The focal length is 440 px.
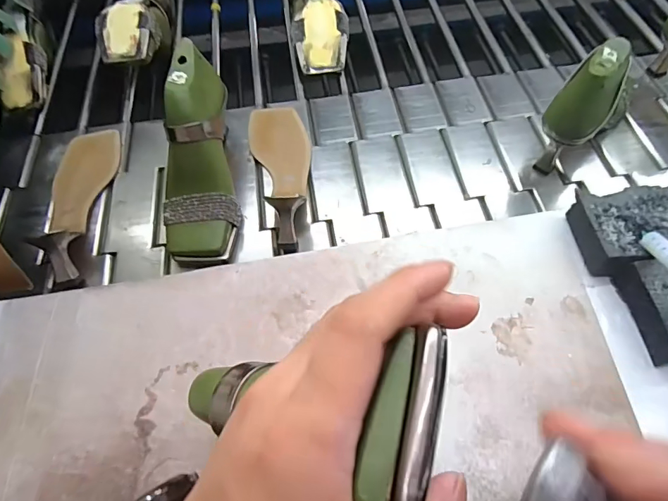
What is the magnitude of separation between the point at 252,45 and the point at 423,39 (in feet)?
1.541

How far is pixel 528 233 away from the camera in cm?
43.9

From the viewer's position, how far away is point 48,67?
25.95 inches

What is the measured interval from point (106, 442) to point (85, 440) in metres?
0.018

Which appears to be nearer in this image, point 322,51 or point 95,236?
point 95,236

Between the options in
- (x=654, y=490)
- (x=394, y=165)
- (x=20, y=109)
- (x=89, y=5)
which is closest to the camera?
(x=654, y=490)

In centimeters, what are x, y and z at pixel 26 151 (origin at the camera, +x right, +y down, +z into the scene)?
(-41.8, -13.4, 60.7)

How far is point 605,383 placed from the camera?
358mm

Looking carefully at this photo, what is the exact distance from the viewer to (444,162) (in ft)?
1.871

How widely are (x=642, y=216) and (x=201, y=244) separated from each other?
451 mm

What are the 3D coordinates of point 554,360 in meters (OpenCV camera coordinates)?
(0.194, 0.097, 0.373)

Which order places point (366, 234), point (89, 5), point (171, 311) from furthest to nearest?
point (89, 5) > point (366, 234) > point (171, 311)

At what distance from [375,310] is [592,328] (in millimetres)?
328

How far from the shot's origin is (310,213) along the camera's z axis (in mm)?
539

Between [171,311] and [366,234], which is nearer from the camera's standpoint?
[171,311]

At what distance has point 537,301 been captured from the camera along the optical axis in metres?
0.402

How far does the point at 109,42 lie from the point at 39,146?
17.6cm

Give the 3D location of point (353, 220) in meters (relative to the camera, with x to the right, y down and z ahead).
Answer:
(0.024, -0.036, 0.528)

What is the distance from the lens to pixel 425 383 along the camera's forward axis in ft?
0.469

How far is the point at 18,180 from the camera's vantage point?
22.89 inches

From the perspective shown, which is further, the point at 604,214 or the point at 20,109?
the point at 20,109

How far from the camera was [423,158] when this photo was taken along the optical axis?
0.573m

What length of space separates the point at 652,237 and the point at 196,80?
0.477 m
